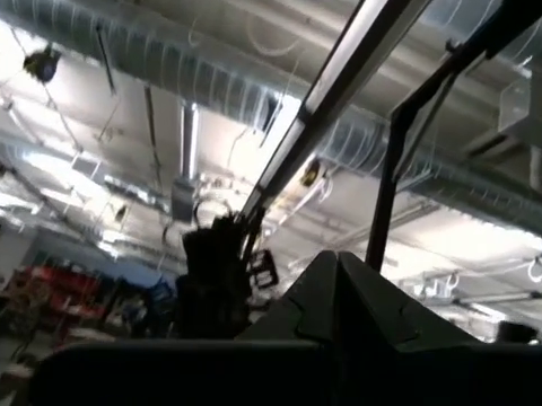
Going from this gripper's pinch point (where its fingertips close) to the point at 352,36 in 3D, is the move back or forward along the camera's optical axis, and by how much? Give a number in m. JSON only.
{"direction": "forward", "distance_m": 1.239}

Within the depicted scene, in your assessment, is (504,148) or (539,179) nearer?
(539,179)

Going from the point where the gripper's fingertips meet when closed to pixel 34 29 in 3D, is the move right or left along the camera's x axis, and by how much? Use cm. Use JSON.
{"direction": "left", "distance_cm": 159.3}

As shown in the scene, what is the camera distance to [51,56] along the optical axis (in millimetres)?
3232

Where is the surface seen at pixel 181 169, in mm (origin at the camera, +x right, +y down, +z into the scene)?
(-978, -368, 4170)

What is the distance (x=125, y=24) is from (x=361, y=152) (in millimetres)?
1709

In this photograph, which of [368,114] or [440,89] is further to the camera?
[368,114]

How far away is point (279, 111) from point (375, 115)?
0.66 metres

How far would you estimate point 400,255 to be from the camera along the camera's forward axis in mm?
4480

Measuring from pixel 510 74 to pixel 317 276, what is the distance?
256.4cm

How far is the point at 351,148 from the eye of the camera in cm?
248.4

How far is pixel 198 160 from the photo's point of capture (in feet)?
13.04

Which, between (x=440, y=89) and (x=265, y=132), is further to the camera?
(x=265, y=132)

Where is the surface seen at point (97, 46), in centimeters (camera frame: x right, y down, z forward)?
(-114.0, -103.7, 254.4)

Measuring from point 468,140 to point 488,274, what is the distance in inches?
93.74

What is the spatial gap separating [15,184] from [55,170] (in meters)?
0.74

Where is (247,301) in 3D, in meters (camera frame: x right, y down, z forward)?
(-0.031, 0.137, 0.513)

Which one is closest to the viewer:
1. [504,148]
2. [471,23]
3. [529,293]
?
[471,23]

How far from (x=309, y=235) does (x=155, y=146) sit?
6.816ft

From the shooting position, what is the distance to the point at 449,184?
278.4 cm

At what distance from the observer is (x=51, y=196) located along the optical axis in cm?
552.7

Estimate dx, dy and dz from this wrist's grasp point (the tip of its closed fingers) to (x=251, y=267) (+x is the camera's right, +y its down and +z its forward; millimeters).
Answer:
(-50, 78, 450)

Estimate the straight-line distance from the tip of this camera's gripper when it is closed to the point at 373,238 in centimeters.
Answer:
78.5

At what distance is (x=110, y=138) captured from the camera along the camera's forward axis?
164.26 inches

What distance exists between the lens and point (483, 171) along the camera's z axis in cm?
271.6

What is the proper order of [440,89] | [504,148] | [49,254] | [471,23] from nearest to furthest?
[440,89] < [471,23] < [504,148] < [49,254]

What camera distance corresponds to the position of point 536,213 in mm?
2749
